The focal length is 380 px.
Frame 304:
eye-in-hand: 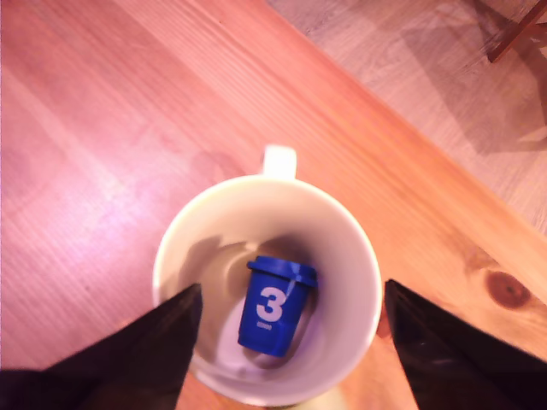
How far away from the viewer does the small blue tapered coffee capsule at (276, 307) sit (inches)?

~6.8 inches

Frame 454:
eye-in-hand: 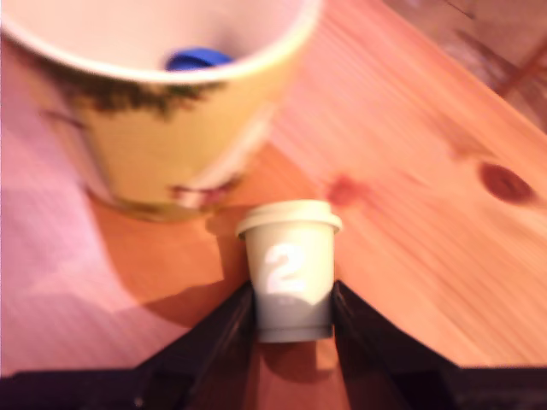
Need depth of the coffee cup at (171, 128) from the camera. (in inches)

~3.5 inches

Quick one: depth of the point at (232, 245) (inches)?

~5.7 inches

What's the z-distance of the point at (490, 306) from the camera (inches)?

~6.1 inches

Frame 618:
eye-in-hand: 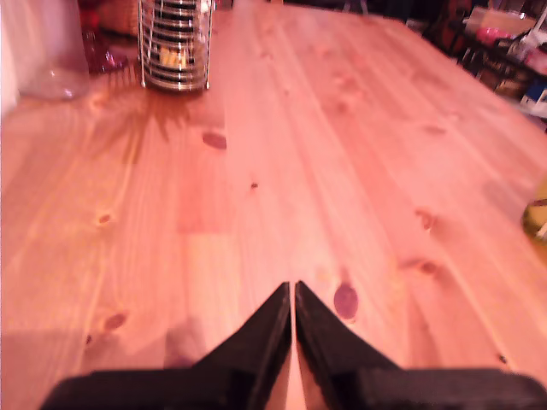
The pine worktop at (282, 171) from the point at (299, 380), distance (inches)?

~8.9 inches

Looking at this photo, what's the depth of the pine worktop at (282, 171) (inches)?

~16.2 inches

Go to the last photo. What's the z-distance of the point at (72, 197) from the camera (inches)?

~13.0 inches

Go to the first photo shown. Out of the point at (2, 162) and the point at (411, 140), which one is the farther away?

the point at (411, 140)

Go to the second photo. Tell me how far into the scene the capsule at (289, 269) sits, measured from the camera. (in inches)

~4.5 inches

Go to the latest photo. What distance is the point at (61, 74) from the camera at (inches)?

~17.3 inches

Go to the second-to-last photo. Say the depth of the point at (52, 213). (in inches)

~5.4 inches

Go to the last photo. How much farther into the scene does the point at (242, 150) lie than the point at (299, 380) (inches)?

~7.5 inches

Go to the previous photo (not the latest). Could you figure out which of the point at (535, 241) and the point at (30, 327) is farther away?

the point at (535, 241)

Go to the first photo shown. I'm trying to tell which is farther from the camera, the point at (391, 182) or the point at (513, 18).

the point at (513, 18)

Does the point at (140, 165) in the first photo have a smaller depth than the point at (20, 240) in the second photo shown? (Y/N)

N

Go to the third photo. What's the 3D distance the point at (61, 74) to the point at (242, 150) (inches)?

~8.8 inches

